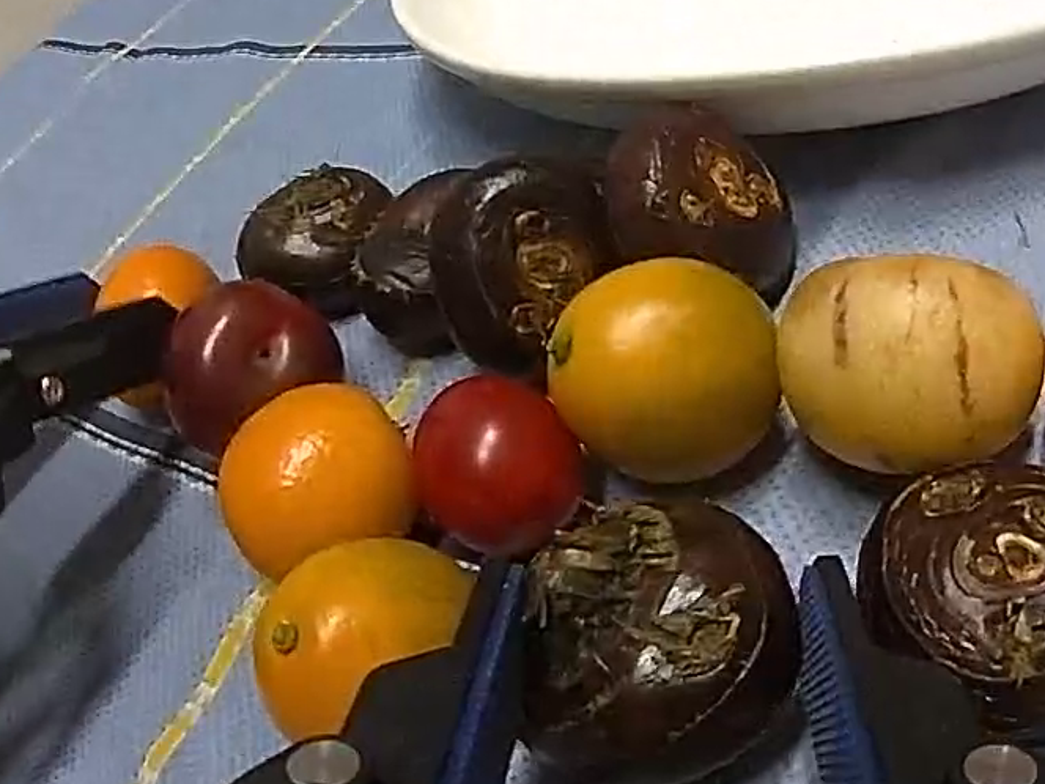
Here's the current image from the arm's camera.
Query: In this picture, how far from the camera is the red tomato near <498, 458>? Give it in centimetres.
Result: 15.0 centimeters
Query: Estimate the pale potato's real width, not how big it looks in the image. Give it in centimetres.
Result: 3.9 centimeters
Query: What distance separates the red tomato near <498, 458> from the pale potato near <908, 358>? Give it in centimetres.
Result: 6.5 centimeters
